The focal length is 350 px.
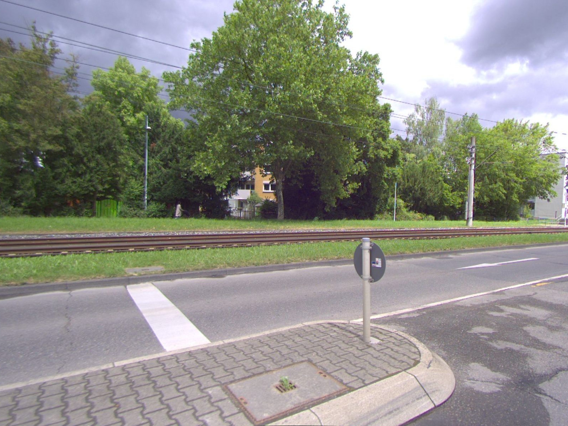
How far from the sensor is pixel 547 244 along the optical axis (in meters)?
15.3

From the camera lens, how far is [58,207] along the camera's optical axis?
86.1ft

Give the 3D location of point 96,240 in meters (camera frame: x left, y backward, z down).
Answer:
(7.39, -14.15, 1.04)

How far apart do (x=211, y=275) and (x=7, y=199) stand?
81.6 feet

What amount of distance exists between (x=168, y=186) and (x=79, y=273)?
23.4m

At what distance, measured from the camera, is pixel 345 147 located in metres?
28.8

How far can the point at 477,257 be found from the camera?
1108 cm

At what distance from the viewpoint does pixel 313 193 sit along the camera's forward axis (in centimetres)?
3787

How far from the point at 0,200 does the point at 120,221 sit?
11.7 m

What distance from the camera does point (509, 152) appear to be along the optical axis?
54.0m

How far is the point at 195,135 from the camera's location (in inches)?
1083

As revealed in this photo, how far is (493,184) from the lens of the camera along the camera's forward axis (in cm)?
5265

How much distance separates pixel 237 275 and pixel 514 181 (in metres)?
61.4

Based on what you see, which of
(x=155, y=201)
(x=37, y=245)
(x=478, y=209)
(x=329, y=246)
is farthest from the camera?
(x=478, y=209)

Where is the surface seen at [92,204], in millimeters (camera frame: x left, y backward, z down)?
(14765, -27735, -632)

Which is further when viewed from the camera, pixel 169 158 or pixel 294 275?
pixel 169 158

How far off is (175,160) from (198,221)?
1117cm

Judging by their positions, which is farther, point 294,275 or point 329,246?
point 329,246

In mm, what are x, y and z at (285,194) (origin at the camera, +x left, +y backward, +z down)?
(-139, -37200, -1859)

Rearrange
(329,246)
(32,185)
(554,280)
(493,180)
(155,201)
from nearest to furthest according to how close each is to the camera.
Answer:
(554,280), (329,246), (32,185), (155,201), (493,180)

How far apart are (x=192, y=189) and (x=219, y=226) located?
12.2m

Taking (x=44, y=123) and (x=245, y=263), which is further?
(x=44, y=123)

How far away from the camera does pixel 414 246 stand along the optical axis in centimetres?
1189
